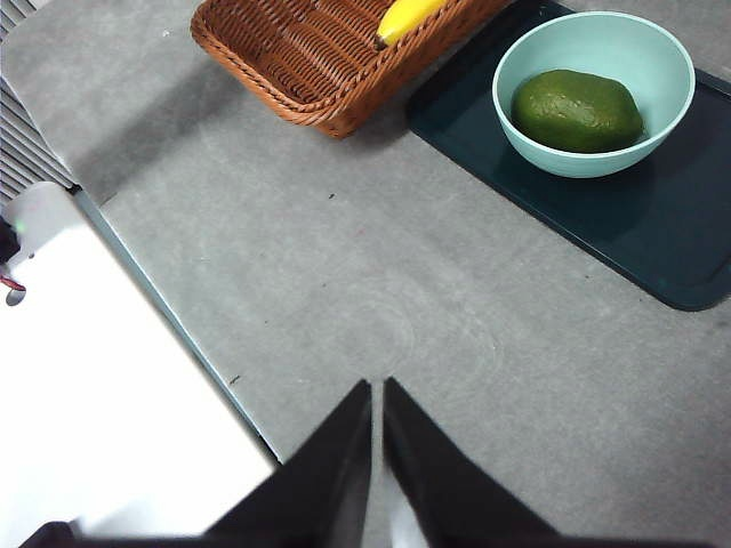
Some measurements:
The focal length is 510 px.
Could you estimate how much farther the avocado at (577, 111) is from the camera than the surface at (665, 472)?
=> 4.7 cm
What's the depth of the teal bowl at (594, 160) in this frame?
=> 31.1 cm
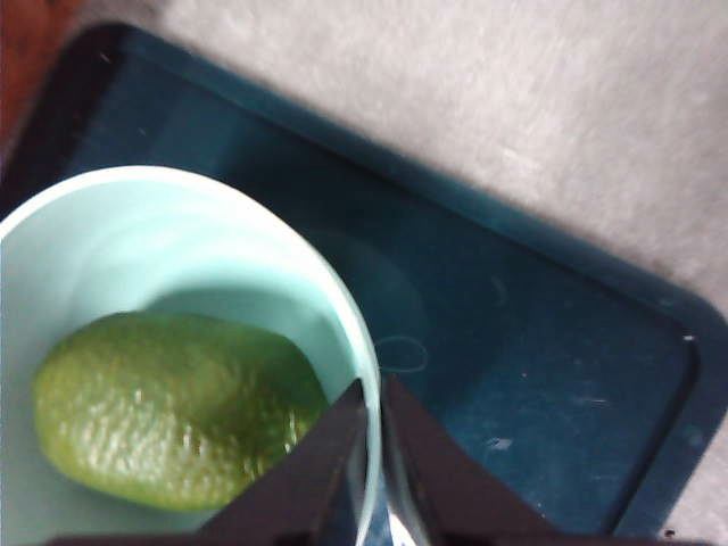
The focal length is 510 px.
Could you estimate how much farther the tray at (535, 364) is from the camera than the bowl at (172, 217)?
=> 2.5 cm
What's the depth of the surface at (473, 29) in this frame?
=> 18.2 cm
